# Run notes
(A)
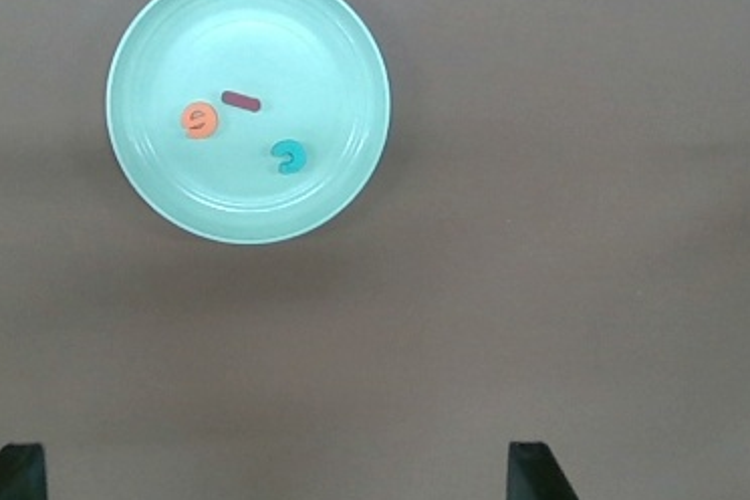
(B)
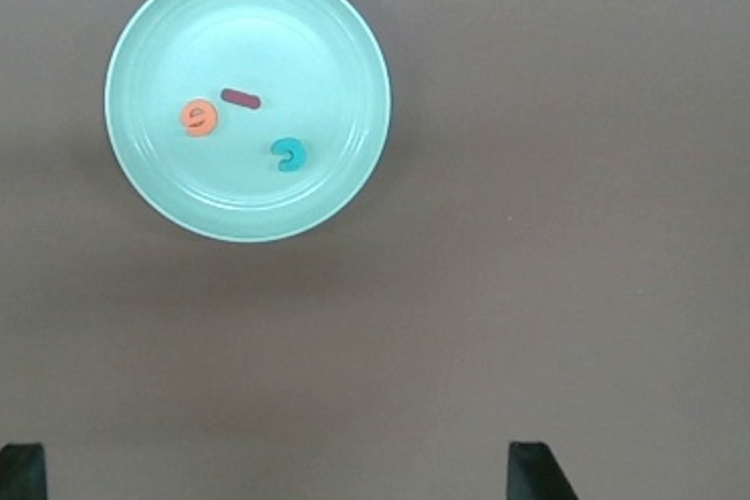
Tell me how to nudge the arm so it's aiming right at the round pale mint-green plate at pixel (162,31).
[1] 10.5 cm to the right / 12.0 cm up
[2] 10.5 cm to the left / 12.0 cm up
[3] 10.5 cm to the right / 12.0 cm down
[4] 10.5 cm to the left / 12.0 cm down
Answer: 2
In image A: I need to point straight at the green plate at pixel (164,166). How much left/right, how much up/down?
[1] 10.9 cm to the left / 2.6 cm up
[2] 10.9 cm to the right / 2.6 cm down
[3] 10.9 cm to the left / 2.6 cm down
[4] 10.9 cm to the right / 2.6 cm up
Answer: 1
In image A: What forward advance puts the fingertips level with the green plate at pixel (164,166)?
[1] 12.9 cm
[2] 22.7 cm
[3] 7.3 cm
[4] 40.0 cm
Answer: 4
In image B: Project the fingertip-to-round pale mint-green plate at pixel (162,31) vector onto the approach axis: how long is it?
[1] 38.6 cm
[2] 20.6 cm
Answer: 1
